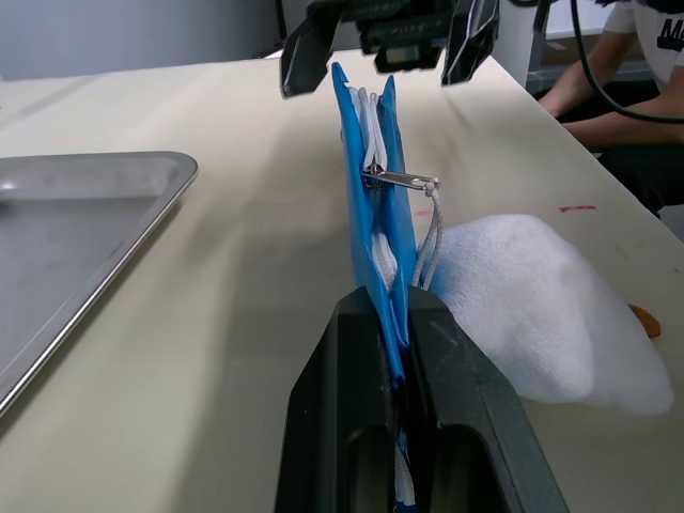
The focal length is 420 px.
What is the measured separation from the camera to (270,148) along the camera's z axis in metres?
0.35

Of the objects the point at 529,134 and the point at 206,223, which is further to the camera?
the point at 529,134

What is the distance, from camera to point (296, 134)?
0.37 meters

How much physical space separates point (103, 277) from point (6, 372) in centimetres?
5.7

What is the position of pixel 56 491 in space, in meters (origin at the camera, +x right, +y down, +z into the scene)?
(-0.095, 0.077, 0.136)

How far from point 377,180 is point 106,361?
148 mm

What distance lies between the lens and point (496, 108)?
379 mm

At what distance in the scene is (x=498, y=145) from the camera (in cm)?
31.8

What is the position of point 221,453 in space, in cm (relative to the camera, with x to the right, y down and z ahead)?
(-4.1, 6.6, 14.0)

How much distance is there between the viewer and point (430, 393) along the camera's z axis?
61mm

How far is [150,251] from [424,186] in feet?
0.64

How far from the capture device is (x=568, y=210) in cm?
24.1

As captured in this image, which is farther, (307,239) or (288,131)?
(288,131)

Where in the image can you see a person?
[630, 64]

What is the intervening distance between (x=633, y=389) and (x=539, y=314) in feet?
0.11

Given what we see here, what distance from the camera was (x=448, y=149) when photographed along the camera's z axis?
1.050 feet

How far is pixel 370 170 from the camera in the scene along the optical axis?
0.11 metres

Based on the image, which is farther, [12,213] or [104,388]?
[12,213]
